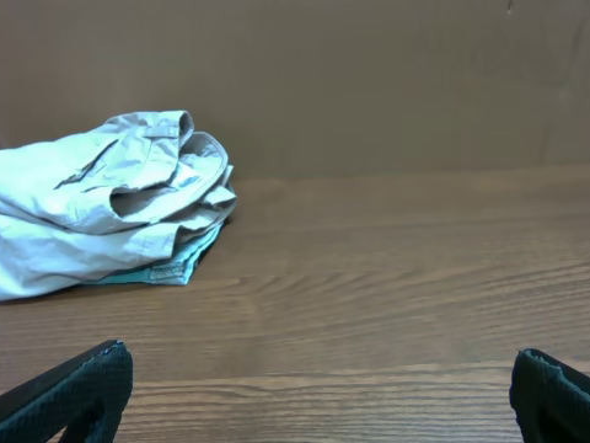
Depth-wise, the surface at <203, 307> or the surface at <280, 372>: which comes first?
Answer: the surface at <280, 372>
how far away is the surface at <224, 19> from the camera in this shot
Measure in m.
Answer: approx. 0.510 meters
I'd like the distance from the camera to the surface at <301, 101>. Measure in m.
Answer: approx. 0.562 meters
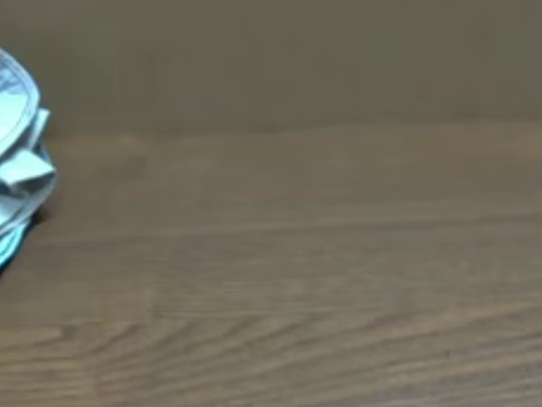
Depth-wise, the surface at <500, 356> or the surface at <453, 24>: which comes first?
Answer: the surface at <500, 356>
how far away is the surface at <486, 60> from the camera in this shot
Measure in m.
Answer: approx. 0.613 meters
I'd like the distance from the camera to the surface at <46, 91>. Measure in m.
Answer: approx. 0.594 meters
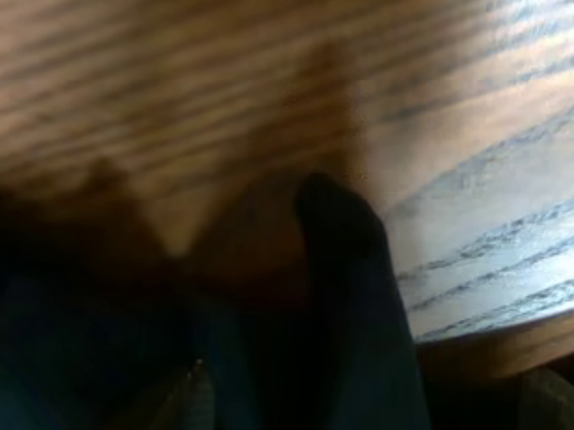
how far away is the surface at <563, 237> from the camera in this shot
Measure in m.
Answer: approx. 0.125 meters
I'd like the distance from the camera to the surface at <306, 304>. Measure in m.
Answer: approx. 0.145 meters
